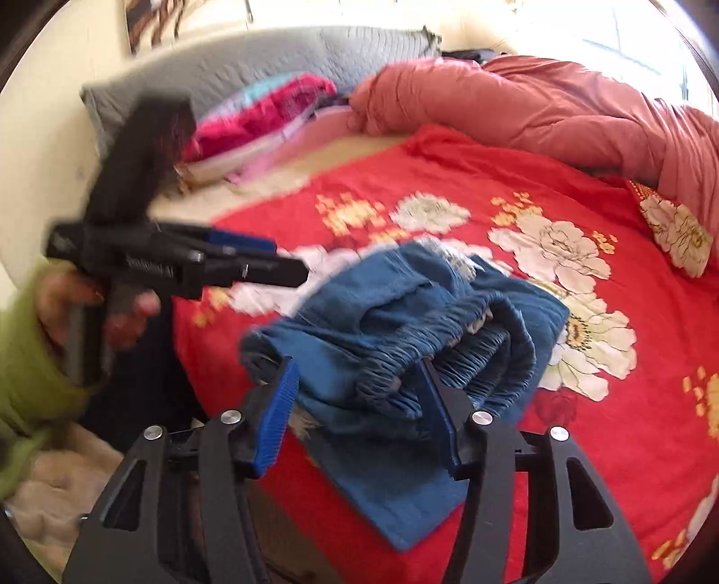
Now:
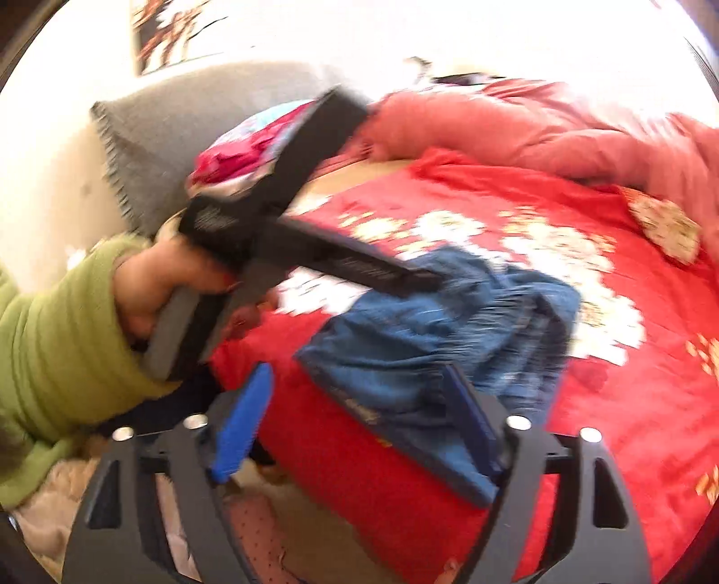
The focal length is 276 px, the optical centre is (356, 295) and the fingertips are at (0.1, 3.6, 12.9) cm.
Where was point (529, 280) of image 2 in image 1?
[496, 288]
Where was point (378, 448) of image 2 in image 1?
[307, 464]
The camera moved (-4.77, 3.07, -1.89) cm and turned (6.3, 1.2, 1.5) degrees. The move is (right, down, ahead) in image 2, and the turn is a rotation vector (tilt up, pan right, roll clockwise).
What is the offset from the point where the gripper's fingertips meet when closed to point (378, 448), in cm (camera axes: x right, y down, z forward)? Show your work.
Same point in image 1: (307, 464)
Lens distortion: too large to triangulate
Estimated depth ≈ 16.0 cm
Right of the camera ≈ 1.4 cm
Down from the camera ≈ 10.0 cm
From the fingertips = (right, down, depth) − fingertips = (1.4, 10.0, 16.0) − (0.1, 3.6, 12.9) = (1.3, 6.4, 3.1) cm
Between the fingers? no
